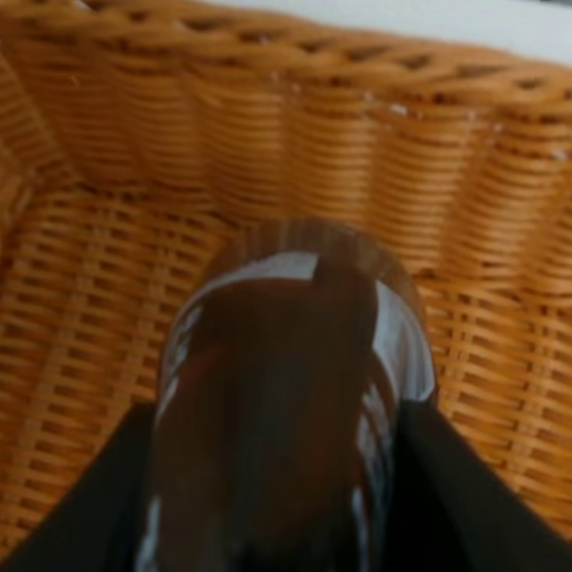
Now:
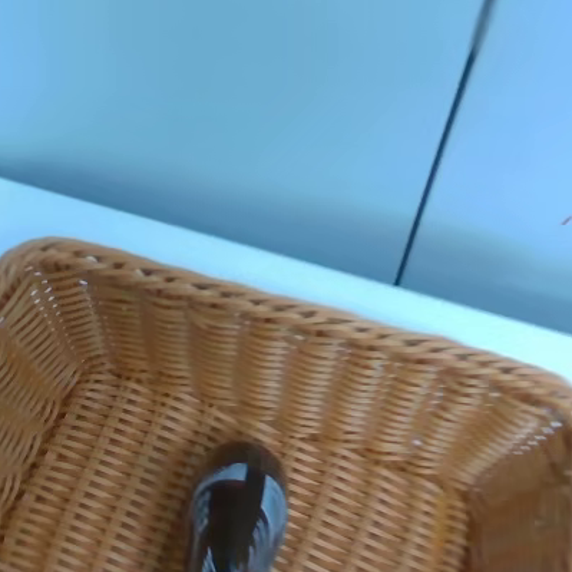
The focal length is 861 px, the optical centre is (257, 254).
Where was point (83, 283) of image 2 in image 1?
out of view
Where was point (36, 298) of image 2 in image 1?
out of view
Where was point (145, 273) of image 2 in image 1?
[91, 7]
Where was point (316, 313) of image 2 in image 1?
[430, 58]
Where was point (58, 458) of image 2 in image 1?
[7, 331]
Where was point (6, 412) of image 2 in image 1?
out of view
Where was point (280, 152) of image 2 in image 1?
out of view
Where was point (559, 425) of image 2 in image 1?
out of view
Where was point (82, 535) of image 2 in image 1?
[58, 454]
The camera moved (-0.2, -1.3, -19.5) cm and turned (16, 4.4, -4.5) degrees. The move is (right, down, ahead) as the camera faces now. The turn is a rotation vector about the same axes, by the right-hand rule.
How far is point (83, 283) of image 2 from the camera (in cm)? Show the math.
Match in image 1: out of view, so can't triangulate
Depth by eye ≈ 42.8 cm
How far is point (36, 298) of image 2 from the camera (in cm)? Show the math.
Match in image 1: out of view, so can't triangulate
Depth by eye ≈ 42.7 cm
